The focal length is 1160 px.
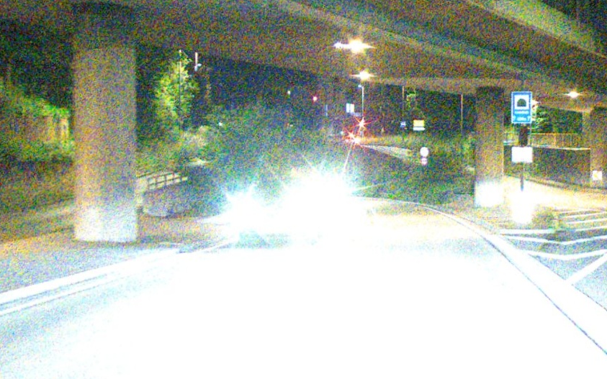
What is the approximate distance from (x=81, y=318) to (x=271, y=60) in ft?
92.8

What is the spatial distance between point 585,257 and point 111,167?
36.0ft

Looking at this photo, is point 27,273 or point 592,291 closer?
point 592,291

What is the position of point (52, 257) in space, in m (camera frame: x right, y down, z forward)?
(-4.48, 1.17, 21.83)

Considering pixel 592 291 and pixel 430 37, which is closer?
pixel 592 291

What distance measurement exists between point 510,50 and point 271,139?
9.87 meters

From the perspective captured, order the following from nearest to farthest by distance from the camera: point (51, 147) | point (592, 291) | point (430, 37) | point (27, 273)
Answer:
point (592, 291) < point (27, 273) < point (430, 37) < point (51, 147)

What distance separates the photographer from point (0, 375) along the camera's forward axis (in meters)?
9.46

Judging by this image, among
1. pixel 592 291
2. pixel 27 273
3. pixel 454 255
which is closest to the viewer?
pixel 592 291

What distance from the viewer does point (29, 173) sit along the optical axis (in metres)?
47.2

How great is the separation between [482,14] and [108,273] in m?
18.9

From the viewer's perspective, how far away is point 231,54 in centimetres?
3905

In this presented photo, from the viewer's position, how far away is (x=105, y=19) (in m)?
26.4

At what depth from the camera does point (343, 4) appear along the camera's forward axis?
96.2 feet

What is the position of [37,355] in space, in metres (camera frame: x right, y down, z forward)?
(-2.29, 1.38, 10.55)

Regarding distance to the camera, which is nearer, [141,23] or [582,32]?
[141,23]

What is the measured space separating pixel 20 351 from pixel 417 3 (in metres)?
22.9

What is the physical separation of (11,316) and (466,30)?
25.9m

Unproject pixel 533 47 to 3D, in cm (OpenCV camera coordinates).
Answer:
(864, -515, 4332)

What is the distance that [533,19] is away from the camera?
38537mm

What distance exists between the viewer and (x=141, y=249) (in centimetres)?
2470

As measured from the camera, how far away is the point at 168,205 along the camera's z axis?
39607 mm

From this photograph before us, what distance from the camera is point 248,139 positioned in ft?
149
